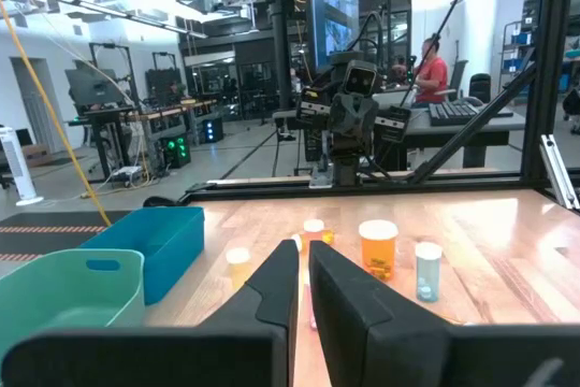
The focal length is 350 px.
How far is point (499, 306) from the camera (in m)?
0.362
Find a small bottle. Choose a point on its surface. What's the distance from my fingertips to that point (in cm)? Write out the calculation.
Where the fingertips would meet: pixel (304, 257), depth ≈ 11.0 cm
Small bottle: pixel (428, 251), depth ≈ 37.1 cm
Forward = object depth − fingertip depth = 37.1 − 11.0 = 26.1 cm
Right of the fingertips ≈ 15.7 cm
Down from the fingertips ≈ 3.9 cm
Total distance = √(forward² + right² + down²) = √(26.1² + 15.7² + 3.9²) = 30.7 cm
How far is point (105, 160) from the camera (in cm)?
442.4
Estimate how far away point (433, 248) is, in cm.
37.3
